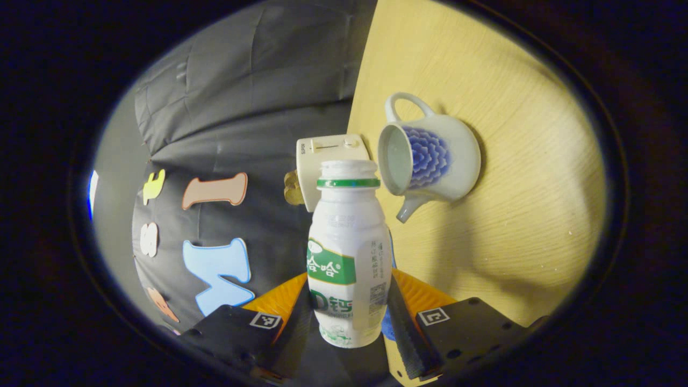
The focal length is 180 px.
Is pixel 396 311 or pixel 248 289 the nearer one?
pixel 396 311

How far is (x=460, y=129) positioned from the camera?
0.104 m

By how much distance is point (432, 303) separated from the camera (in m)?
0.075

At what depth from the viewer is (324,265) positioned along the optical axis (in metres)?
0.092

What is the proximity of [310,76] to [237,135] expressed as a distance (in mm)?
426

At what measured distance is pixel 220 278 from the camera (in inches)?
15.02

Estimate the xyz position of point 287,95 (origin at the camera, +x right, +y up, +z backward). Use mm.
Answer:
(-239, 454, -550)

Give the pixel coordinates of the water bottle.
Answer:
(349,252)

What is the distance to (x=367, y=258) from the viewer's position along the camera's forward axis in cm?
9.1

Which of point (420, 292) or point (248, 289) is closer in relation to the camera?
point (420, 292)

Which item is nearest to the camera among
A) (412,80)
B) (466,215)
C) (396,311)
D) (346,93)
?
(396,311)

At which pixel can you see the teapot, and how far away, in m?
[430,158], 0.104 m

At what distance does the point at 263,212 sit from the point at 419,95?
1.819ft

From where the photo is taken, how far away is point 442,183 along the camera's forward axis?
4.48 inches

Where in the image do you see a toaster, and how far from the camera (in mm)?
(313,167), 358 mm

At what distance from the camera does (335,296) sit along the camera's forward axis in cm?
9.2

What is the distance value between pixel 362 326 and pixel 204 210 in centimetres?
67.3

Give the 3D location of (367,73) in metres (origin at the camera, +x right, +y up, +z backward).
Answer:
(0.047, 0.335, -0.312)

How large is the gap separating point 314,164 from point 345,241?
0.298 m

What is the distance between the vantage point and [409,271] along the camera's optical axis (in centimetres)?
27.2
